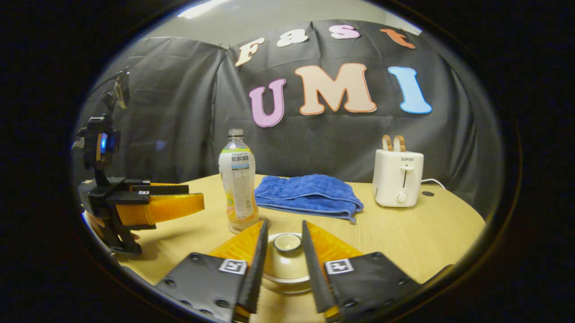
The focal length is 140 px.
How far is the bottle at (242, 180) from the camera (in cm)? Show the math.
Real size ≈ 5.3 cm
Opposite edges: (222, 182), (254, 179)
Size in the image = sqrt((254 - 222)^2 + (182 - 179)^2) = 32 px
Depth = focal length * real size / size in the image = 140 * 5.3 / 32 = 23.2 cm
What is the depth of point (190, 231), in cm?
22.7
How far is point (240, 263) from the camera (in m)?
0.060
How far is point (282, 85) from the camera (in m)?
0.743
